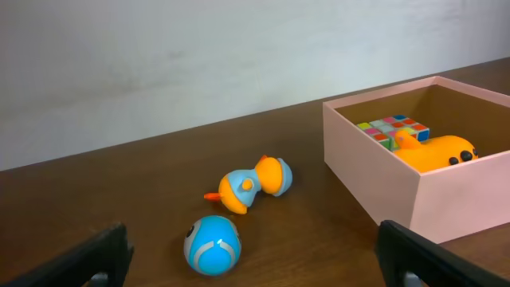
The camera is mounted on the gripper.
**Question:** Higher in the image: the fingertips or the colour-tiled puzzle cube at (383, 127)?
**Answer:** the colour-tiled puzzle cube at (383, 127)

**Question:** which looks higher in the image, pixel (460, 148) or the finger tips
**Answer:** pixel (460, 148)

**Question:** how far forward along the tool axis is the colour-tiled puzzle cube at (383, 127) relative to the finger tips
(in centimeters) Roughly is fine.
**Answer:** 27 cm

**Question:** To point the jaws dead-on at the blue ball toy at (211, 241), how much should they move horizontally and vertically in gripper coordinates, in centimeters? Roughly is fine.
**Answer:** 4 cm to the left, 12 cm down

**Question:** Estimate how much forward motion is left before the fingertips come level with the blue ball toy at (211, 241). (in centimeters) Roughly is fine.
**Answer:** 11 cm

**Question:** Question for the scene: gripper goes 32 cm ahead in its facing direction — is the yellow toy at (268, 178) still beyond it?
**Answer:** nope

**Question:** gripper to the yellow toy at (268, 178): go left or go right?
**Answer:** right

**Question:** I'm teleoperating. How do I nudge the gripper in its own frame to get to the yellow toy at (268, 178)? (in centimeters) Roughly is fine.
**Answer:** 2 cm to the right, 12 cm down, 22 cm forward

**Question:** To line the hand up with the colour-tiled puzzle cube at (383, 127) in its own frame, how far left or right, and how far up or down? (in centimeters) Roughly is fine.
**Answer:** 18 cm to the right, 7 cm down

